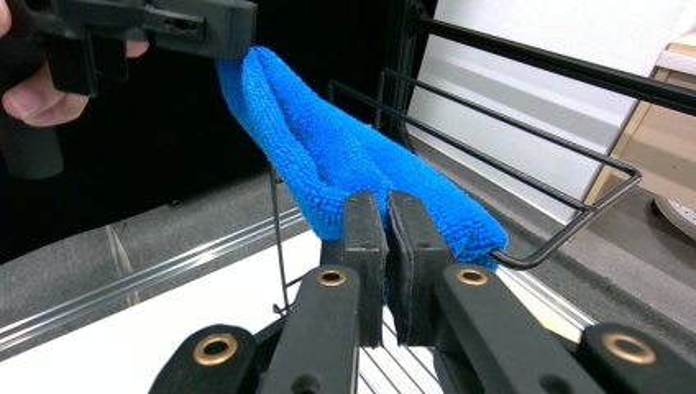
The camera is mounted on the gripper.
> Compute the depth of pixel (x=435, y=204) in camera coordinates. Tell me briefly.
Pixel (x=435, y=204) appears at a camera distance of 0.114 metres.
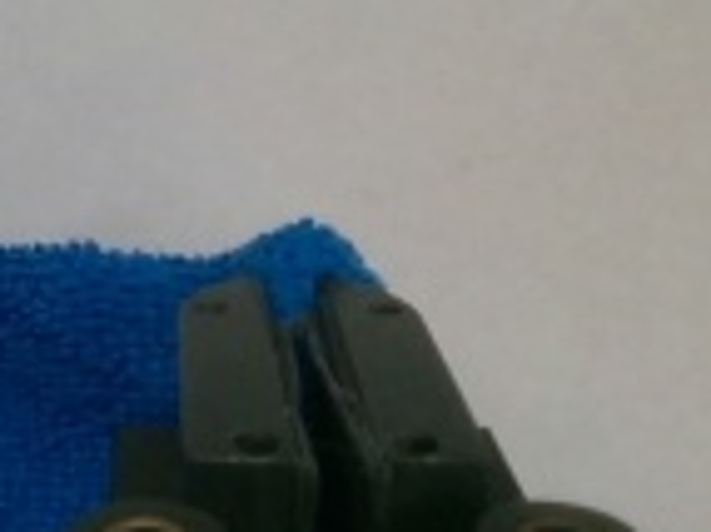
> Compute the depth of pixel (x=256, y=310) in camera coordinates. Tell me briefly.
Pixel (x=256, y=310) appears at a camera distance of 0.092 metres.
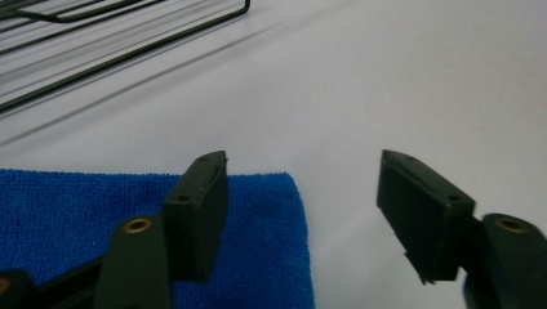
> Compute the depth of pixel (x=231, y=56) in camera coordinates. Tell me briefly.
Pixel (x=231, y=56) appears at a camera distance of 0.203 metres.
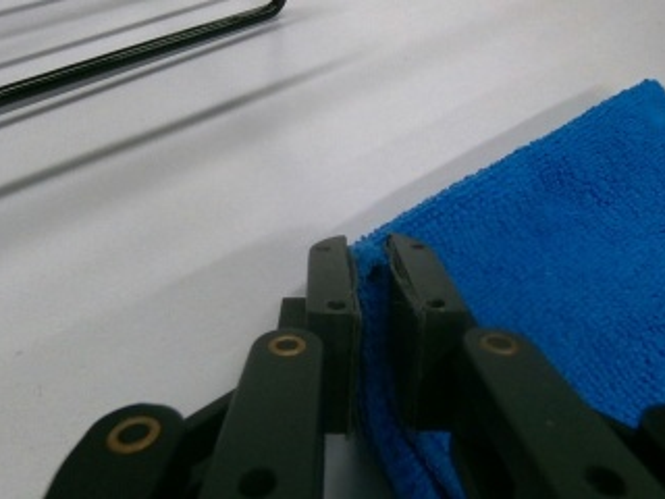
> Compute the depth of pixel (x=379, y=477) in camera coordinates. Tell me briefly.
Pixel (x=379, y=477) appears at a camera distance of 0.089 metres.
